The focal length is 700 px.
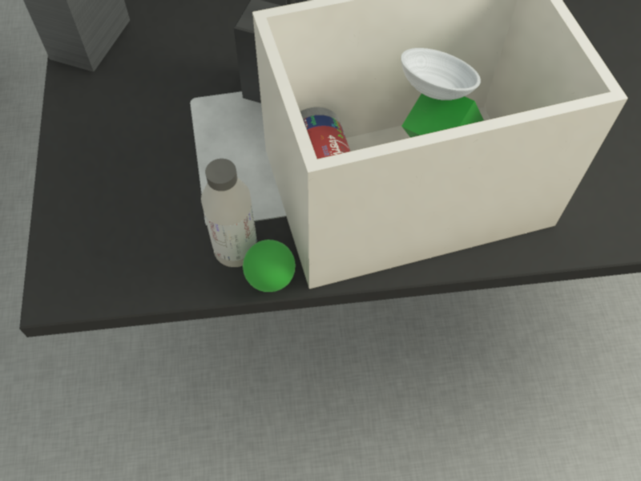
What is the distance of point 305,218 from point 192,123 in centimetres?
30.2

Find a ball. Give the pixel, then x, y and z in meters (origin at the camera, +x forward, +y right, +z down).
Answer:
(268, 265), at (0.734, -0.054, 0.026)

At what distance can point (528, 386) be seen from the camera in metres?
1.530

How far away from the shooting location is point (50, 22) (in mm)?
880

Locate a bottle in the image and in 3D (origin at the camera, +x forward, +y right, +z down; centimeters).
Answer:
(227,212), at (70.0, -9.2, -2.8)

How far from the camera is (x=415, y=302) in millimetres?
1630

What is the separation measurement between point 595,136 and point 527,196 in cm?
9.7

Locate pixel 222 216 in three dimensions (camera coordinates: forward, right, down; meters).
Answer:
(0.702, -0.098, -0.024)

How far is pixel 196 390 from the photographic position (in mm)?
1520

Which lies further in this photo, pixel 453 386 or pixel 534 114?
pixel 453 386

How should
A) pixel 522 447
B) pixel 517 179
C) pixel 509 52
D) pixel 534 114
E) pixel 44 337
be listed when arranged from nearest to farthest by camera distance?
1. pixel 534 114
2. pixel 517 179
3. pixel 509 52
4. pixel 522 447
5. pixel 44 337

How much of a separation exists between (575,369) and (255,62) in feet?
3.537

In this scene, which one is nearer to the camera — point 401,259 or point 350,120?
point 401,259

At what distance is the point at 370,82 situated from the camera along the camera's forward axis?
2.645 ft

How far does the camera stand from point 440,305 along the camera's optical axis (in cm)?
162.7

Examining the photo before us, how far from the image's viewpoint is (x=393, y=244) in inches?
29.36

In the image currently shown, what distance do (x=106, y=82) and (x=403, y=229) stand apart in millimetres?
470

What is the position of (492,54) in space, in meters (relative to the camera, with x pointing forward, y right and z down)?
(0.825, 0.202, -0.219)

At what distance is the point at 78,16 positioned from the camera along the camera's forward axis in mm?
866

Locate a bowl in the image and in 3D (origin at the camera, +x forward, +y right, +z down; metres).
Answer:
[439, 74], at (0.742, 0.126, -0.176)
